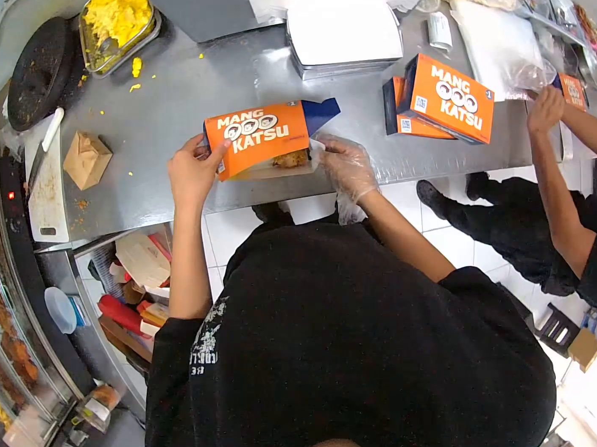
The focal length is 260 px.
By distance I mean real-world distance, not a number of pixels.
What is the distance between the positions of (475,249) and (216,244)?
1.646 m

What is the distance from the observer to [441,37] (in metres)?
0.396

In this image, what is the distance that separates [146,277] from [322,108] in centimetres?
103.0

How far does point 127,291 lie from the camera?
115.1 cm

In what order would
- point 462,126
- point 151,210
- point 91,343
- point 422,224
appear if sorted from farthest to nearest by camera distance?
1. point 422,224
2. point 91,343
3. point 151,210
4. point 462,126

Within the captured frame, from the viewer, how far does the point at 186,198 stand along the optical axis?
0.345 meters

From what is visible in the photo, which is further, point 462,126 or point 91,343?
point 91,343

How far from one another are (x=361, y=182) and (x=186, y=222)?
27.4cm

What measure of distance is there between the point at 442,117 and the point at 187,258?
45.2cm

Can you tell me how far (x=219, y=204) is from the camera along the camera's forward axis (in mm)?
510

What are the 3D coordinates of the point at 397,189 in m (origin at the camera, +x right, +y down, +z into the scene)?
(0.563, -0.191, 1.405)

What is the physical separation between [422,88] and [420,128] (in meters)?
0.087

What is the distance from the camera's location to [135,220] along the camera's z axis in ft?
1.660

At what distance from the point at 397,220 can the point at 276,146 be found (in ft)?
0.708

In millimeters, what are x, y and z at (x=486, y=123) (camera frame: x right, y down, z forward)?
(334, -177, 349)

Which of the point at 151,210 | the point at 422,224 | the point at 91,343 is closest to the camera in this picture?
the point at 151,210

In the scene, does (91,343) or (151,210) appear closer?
(151,210)

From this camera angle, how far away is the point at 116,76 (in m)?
0.429

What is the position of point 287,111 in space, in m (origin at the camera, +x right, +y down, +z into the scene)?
(-0.019, -0.174, 0.380)

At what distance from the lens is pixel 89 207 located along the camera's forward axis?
499mm

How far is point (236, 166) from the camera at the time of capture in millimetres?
387

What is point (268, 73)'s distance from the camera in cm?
45.4
